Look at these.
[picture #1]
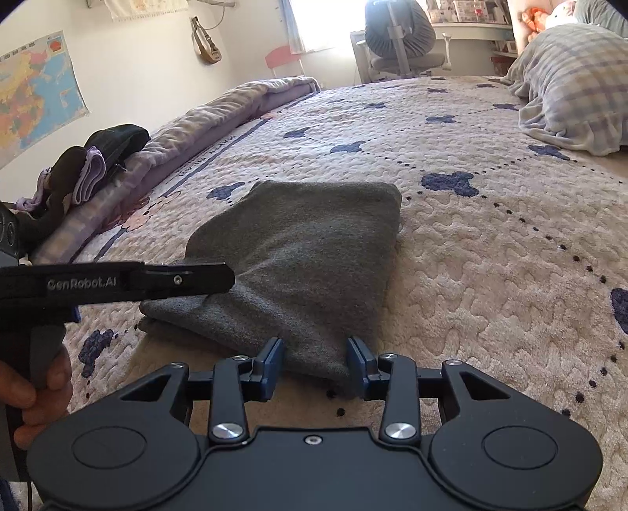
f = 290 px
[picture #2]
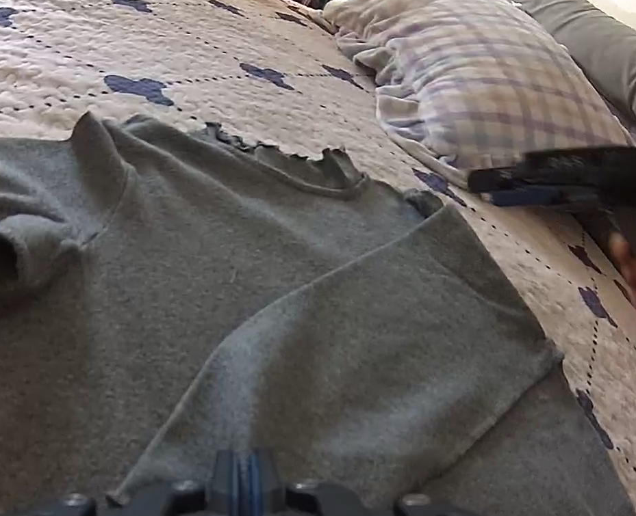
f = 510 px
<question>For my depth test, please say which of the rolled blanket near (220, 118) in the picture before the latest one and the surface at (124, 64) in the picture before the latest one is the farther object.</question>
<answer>the surface at (124, 64) in the picture before the latest one</answer>
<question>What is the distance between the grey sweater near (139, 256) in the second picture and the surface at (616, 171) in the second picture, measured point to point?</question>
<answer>290mm</answer>
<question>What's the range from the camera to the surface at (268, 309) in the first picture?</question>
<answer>160mm</answer>
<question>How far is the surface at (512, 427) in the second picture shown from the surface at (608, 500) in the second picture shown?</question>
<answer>99mm</answer>
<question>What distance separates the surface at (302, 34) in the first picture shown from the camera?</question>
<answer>1954mm</answer>
